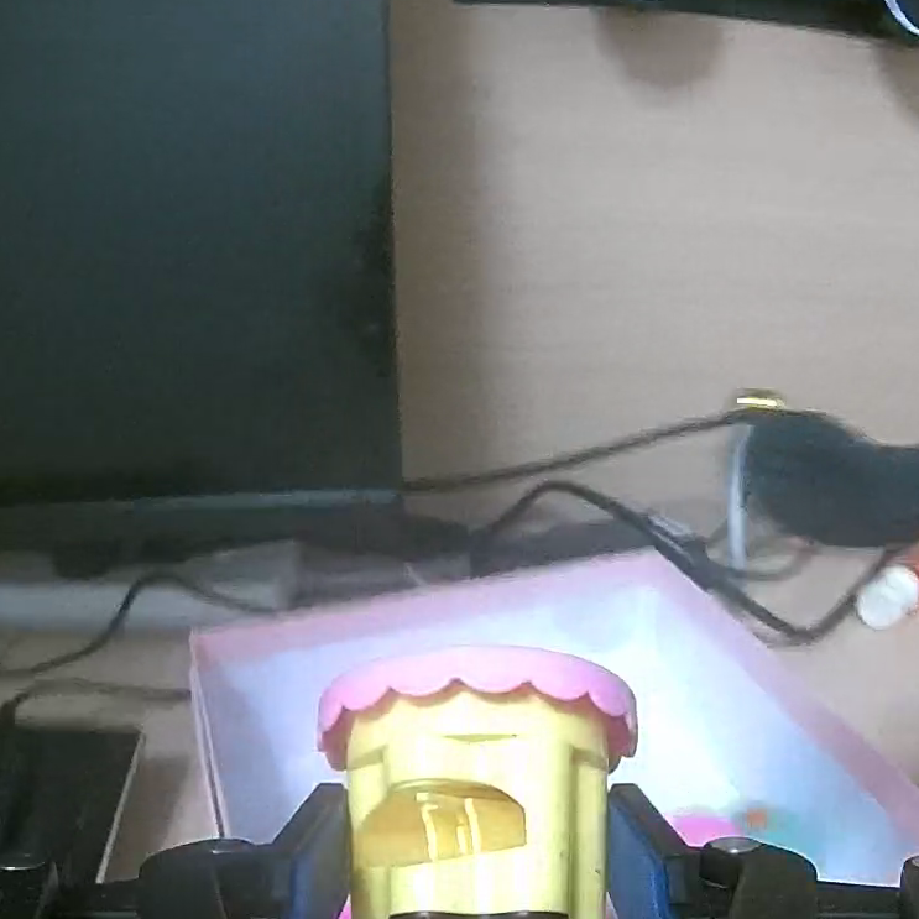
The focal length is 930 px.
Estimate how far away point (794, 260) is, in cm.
44.3
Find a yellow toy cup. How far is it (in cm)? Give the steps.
Position in the image: (473, 755)
Endpoints: (349, 807), (605, 802)
Span in pixels = sqrt((605 - 349)^2 + (807 - 802)^2) = 256 px
Actual span ≈ 3.7 cm
Depth = focal length * actual span / span in pixels = 930 * 3.7 / 256 = 13.4 cm
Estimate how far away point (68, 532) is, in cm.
34.8
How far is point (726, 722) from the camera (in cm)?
34.6
